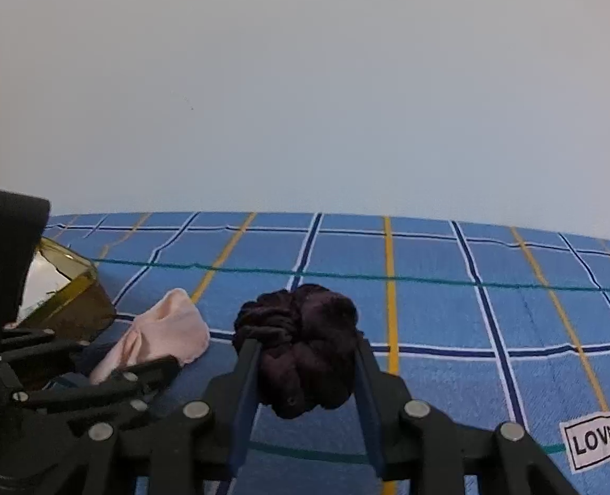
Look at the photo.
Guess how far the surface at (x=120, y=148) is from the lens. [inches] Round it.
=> About 16 inches
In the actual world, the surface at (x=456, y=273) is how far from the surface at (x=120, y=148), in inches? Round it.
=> About 18 inches
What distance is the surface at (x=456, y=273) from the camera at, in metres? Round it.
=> About 0.26 metres
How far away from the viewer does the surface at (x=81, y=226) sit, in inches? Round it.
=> About 17 inches
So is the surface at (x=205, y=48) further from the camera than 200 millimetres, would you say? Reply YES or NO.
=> YES
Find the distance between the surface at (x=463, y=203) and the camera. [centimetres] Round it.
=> About 36 centimetres
